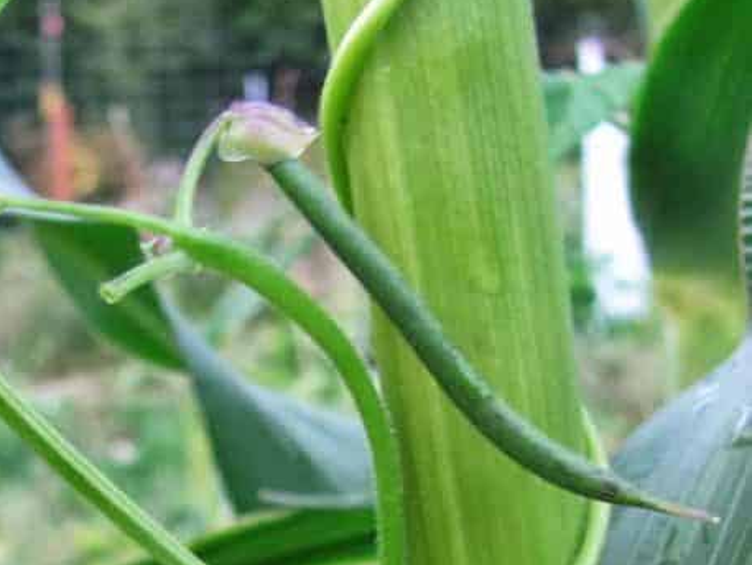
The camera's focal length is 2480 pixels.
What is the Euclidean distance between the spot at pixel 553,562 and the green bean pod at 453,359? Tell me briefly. Approximately 0.033 metres.
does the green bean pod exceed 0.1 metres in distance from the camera yes
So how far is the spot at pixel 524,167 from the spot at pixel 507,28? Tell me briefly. Around 0.015 metres.
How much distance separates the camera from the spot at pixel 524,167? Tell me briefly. It's roughly 0.282 metres from the lens.
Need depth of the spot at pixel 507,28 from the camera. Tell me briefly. Looks like 0.280 metres.
